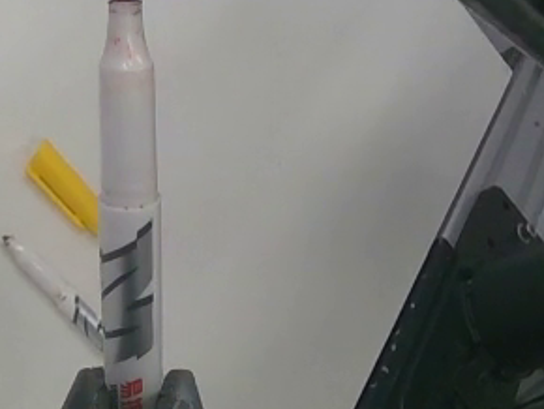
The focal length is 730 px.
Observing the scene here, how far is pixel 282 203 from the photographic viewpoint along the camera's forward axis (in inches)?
14.31

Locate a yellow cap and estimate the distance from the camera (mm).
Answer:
(62,182), 274 mm

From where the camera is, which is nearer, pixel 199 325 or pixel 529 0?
pixel 529 0

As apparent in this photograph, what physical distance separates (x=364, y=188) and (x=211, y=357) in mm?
154

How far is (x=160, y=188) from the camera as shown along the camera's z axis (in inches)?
12.39

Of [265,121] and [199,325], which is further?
[265,121]

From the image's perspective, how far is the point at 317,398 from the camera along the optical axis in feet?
1.079

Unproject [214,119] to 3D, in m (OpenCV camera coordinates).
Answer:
(-0.028, -0.040, 0.354)

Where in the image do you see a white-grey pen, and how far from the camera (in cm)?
(128, 182), 10.4 cm

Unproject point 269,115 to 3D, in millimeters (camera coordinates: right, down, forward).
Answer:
(-3, -45, 382)

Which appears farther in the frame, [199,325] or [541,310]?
[541,310]

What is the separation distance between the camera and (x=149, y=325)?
0.383 feet

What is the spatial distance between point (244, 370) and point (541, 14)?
231 mm

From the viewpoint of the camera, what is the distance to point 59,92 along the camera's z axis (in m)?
0.298

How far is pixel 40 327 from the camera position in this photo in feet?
0.827

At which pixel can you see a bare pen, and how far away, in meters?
[51, 286], 0.259 meters

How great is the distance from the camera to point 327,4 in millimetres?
458

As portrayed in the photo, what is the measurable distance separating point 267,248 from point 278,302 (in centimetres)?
2.6

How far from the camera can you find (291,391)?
320mm

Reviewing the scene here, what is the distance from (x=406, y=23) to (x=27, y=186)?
0.324 m
